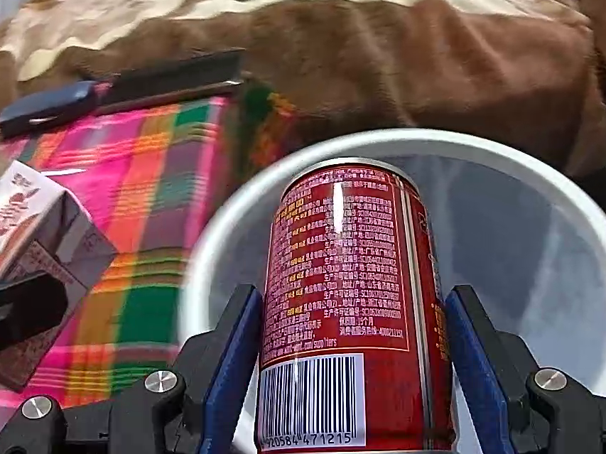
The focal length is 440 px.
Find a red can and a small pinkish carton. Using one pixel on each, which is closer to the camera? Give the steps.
Red can: at (353, 386), depth ≈ 8.3 cm
Small pinkish carton: at (25, 225), depth ≈ 10.9 cm
Comparison: 8.3 < 10.9
Closer: red can
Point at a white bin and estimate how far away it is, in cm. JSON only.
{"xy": [543, 257], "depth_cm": 26.6}
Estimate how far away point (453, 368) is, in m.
0.101
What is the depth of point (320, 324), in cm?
9.3
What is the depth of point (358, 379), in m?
0.084
